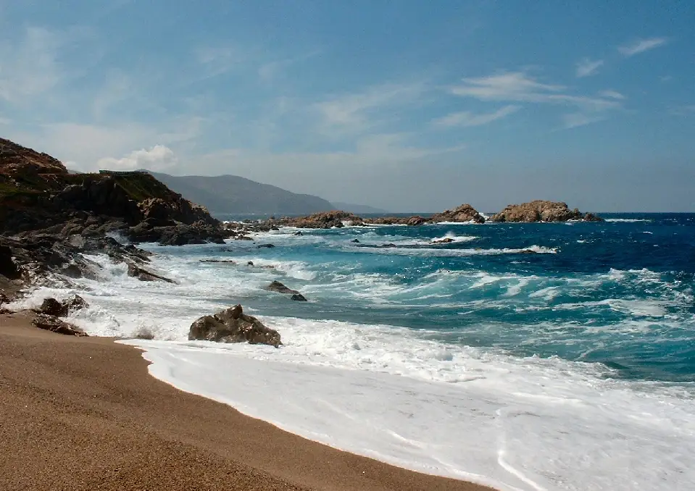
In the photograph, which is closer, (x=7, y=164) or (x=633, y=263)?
(x=633, y=263)

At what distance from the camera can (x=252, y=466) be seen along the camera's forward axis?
4.05 m

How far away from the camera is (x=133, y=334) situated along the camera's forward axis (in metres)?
10.8

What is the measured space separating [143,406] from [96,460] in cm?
190

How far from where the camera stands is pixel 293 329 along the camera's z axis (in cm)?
1252

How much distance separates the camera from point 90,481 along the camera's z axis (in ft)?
10.7

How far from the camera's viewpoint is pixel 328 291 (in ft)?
72.8

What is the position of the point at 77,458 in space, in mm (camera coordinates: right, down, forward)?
(-1944, 1539, 3537)

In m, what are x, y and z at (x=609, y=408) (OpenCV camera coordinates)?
(4.12, 2.56, 7.71)

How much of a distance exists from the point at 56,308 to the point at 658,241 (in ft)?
188

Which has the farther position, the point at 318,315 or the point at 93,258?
the point at 93,258

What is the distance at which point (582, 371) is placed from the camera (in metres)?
10.1

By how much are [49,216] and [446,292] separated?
137ft

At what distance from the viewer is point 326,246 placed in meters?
48.4

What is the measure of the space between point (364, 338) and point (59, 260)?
13.8 metres

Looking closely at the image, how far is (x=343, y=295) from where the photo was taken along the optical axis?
2080 cm

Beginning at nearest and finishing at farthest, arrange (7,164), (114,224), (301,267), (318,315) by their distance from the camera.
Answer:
(318,315), (301,267), (114,224), (7,164)

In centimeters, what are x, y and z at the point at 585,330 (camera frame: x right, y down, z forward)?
(687, 245, 1412)

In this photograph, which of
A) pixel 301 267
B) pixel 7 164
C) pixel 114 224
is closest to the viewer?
pixel 301 267

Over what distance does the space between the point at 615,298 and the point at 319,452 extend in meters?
17.7

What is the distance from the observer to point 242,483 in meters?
3.59

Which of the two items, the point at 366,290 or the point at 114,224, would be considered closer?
the point at 366,290

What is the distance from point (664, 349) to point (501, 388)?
6565 millimetres
